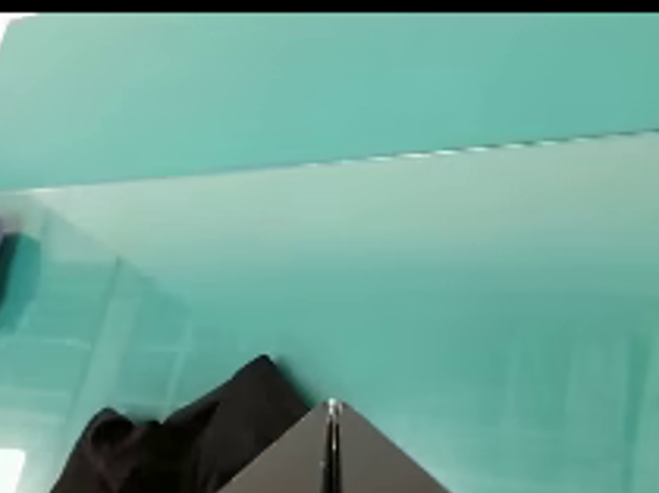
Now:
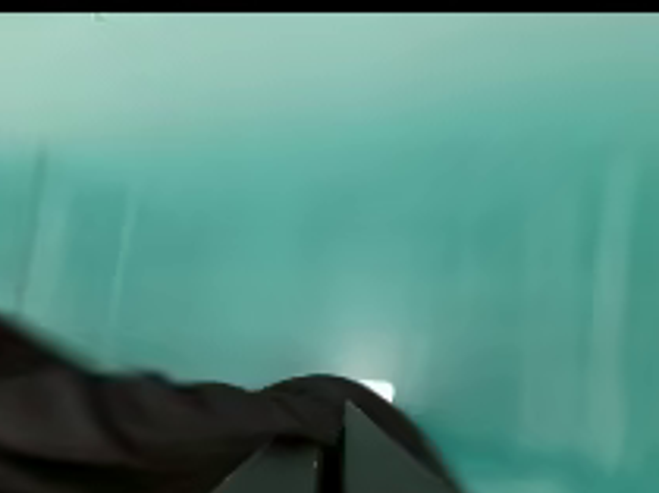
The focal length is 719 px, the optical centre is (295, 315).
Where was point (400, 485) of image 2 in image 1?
on the gripper
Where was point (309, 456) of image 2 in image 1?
on the gripper
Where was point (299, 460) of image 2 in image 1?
on the gripper
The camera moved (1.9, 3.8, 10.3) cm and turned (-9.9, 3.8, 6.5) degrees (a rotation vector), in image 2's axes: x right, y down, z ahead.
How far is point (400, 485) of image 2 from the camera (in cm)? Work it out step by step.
Match in image 1: it moves with the camera, so can't triangulate
Depth by eye ≈ 11.9 cm
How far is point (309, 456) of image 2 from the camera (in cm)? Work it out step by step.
Match in image 1: it moves with the camera, so can't triangulate
Depth by eye ≈ 13.4 cm
